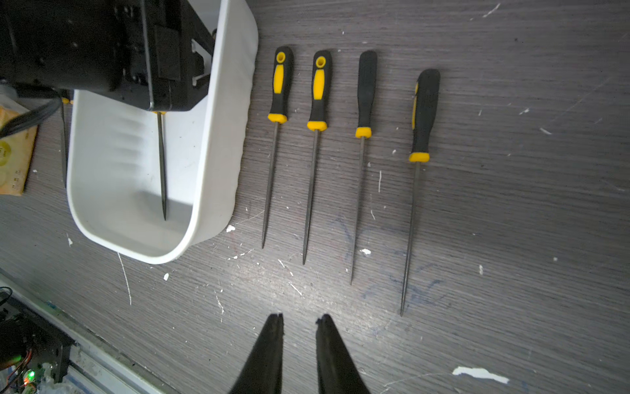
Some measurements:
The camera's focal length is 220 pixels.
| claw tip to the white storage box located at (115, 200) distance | 25.7cm |
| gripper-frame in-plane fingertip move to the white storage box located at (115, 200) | 20.7cm to the left, 2.1cm down |
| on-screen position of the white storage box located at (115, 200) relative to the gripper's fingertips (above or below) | above |
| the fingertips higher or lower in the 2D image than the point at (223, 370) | higher |
